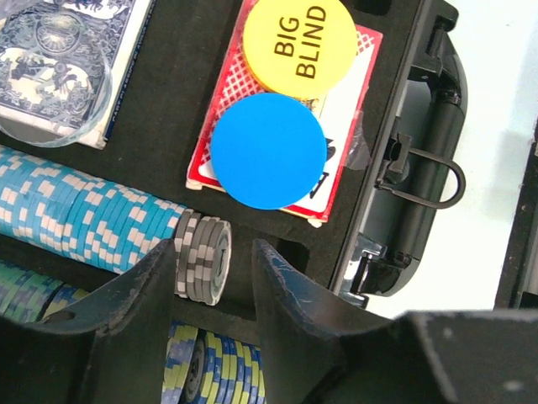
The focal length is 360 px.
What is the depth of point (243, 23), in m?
0.16
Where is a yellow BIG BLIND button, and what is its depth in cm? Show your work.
Pixel: (299, 31)
Opposite edges: (244, 49), (356, 49)
Span in the image = 356 - 244 = 112 px
Real span ≈ 4.9 cm
Distance = focal length * real span / span in the image = 360 * 4.9 / 112 = 15.8 cm
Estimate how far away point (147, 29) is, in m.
0.17
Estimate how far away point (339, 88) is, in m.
0.16
